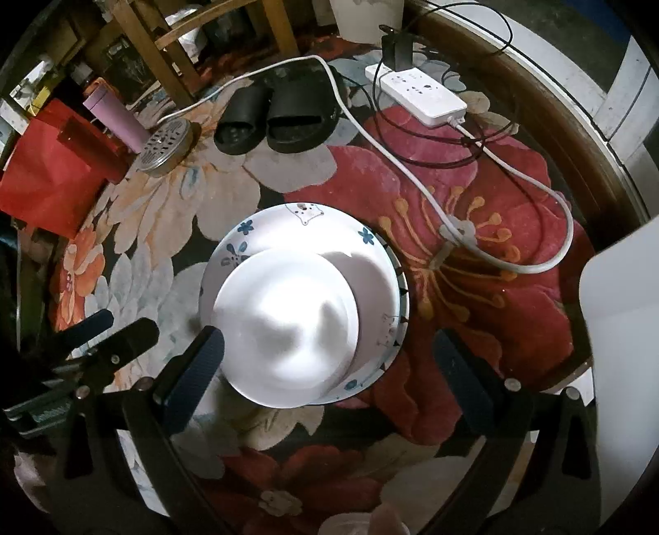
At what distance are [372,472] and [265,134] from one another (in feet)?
1.59

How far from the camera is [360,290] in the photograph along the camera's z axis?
0.23m

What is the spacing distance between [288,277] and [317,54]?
1.804ft

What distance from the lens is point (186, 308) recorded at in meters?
0.30

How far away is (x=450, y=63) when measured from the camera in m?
0.37

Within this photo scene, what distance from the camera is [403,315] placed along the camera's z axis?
0.21 metres

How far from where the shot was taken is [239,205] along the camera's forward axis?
331 millimetres

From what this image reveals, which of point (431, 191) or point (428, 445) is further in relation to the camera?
point (431, 191)

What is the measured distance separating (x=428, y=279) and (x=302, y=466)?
0.25 meters

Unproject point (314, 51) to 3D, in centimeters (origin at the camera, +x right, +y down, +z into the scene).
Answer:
(-2.5, -49.5, 44.4)

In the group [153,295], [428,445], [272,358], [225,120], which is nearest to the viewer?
[272,358]

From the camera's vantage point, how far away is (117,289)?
339mm

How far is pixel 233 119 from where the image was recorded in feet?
1.11

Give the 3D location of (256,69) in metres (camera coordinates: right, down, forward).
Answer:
(-0.164, -0.461, 0.460)

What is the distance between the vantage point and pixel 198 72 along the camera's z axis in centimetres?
54.3

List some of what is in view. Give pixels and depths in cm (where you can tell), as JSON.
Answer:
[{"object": "perforated metal lid", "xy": [167, 148], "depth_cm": 36.8}, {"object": "white power strip", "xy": [416, 93], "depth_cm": 31.1}, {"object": "pink tumbler", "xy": [115, 117]}, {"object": "floral rug", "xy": [474, 321], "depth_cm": 22.8}]

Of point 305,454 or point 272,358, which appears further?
point 305,454

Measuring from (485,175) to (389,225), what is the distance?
0.16 metres
